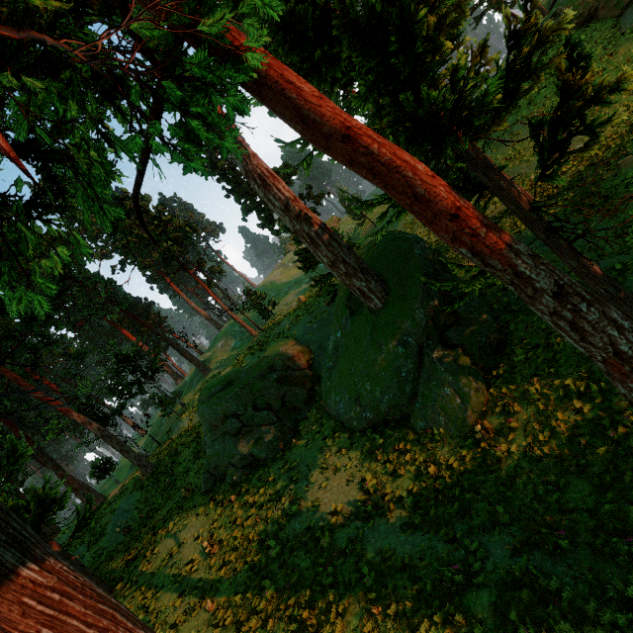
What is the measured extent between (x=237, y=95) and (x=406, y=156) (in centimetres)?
246

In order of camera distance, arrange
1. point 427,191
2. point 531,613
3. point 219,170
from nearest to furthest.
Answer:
1. point 427,191
2. point 531,613
3. point 219,170

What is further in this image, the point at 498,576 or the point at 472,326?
the point at 472,326

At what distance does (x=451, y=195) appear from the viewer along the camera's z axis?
4.25 metres

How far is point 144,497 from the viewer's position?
69.7ft

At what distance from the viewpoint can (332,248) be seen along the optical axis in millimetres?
14914

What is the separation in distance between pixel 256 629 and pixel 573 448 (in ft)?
35.4

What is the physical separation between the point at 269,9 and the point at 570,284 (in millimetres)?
4700

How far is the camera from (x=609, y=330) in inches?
170

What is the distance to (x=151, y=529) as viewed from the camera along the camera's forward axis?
17.2 m

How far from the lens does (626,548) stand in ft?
21.2

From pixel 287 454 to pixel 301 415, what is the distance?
266 cm

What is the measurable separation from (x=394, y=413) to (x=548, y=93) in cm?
2903

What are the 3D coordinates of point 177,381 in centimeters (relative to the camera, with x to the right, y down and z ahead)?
(-2375, 1107, 5409)

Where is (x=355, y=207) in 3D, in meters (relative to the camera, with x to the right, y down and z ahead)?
(1.17, -3.28, 9.49)

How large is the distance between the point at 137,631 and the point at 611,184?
892 inches

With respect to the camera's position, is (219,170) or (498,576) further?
(219,170)

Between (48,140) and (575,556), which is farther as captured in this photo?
(575,556)

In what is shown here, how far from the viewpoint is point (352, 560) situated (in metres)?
9.76

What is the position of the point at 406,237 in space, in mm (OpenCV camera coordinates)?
(4504, -3913, 15750)

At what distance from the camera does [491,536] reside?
831 centimetres

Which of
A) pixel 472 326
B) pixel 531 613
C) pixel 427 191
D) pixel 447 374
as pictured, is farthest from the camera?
pixel 472 326

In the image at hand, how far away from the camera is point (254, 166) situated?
1494 centimetres
